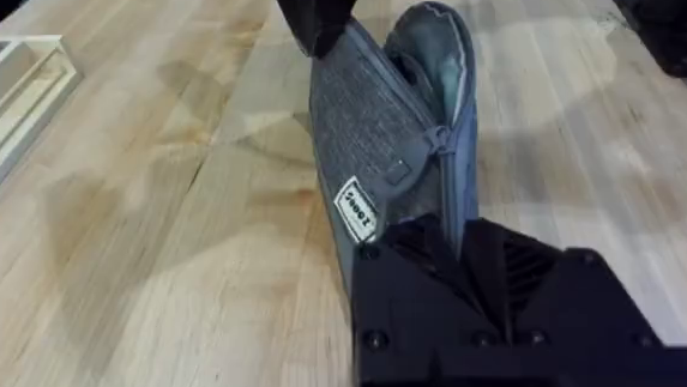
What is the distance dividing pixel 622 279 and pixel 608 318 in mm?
173

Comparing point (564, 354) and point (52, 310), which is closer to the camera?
point (564, 354)

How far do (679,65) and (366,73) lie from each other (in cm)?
30.9

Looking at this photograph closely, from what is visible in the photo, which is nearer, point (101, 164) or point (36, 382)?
point (36, 382)

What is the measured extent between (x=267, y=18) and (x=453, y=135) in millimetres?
346

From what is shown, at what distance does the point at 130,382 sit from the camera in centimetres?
22.3

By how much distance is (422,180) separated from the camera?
212 mm

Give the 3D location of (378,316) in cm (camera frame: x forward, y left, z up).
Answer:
(11.0, -0.9, -3.1)

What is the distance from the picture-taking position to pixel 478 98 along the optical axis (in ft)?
1.21

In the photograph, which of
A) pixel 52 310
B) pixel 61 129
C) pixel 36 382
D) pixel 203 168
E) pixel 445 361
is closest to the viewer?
pixel 445 361

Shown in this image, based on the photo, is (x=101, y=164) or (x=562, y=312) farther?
(x=101, y=164)

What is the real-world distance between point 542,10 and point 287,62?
0.28 meters

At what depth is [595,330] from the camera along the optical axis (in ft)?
0.34

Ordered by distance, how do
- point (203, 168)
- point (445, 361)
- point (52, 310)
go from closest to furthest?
point (445, 361)
point (52, 310)
point (203, 168)

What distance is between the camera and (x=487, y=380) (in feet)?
0.28

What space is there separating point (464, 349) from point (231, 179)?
25.3 centimetres

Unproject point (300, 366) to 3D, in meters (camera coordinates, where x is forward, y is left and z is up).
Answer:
(0.224, 0.022, -0.089)

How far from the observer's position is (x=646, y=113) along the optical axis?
347mm

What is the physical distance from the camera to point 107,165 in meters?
0.33

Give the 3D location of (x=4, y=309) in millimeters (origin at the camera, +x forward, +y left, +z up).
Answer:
(254, 197, -68)

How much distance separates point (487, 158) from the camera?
32.0 centimetres

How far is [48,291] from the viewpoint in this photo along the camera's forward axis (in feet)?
0.86

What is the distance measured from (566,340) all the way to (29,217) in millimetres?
336
